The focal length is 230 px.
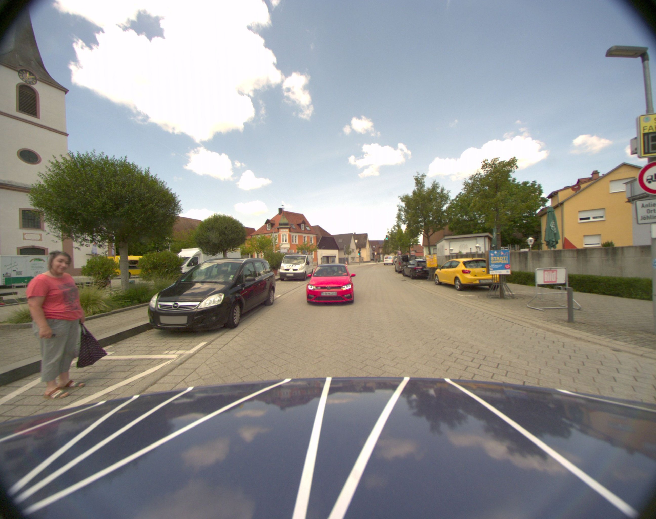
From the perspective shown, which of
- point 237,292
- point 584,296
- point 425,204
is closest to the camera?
point 237,292

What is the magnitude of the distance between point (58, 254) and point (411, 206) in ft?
147

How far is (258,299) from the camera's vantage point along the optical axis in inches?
256

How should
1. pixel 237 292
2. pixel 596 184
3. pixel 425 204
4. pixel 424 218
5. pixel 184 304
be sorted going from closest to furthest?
pixel 184 304 → pixel 237 292 → pixel 425 204 → pixel 424 218 → pixel 596 184

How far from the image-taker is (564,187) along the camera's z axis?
3153cm

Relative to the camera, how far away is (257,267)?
7146 millimetres

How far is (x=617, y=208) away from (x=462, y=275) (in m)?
28.4

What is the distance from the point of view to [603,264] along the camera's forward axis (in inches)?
334

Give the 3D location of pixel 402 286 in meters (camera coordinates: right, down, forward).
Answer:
(4.36, 1.48, 13.71)

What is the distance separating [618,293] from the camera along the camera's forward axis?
24.4 feet

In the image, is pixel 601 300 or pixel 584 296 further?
pixel 584 296

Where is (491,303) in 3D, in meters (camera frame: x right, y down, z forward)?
(5.64, 1.45, 8.02)

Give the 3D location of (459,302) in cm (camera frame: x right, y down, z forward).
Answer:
(478, 149, 845)

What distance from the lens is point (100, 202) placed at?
6.47 meters

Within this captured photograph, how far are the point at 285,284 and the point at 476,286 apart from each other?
10493 mm

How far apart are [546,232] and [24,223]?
173 feet

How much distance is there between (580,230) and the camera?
2551 cm

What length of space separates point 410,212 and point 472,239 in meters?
11.0

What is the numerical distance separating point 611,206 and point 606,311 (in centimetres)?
2887

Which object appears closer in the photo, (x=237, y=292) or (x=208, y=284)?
(x=237, y=292)

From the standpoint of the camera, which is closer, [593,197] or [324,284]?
[324,284]

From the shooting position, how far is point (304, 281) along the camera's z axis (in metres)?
16.7

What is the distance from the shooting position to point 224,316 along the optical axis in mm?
4733
